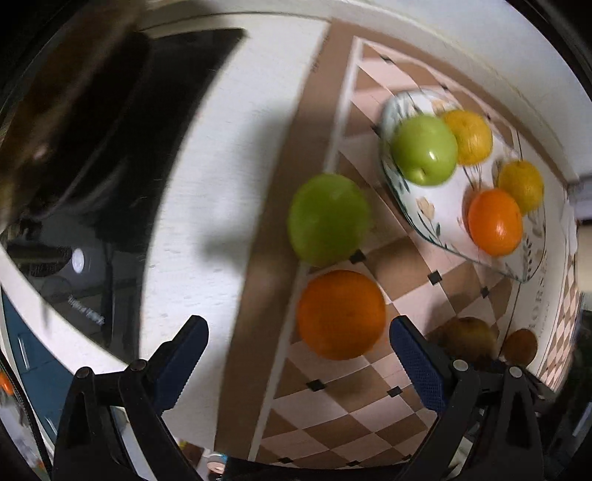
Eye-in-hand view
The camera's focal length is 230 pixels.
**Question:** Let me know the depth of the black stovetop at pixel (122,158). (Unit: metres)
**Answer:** 0.163 metres.

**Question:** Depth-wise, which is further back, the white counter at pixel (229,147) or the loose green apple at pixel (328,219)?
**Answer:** The white counter.

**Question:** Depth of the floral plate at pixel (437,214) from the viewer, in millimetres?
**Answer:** 175 millimetres.

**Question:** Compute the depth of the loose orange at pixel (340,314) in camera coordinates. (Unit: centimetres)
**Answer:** 13.2 centimetres.

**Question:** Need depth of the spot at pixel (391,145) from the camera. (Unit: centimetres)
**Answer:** 14.6 centimetres.

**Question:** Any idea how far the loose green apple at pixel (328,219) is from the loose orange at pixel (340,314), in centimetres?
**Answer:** 5.7 centimetres.

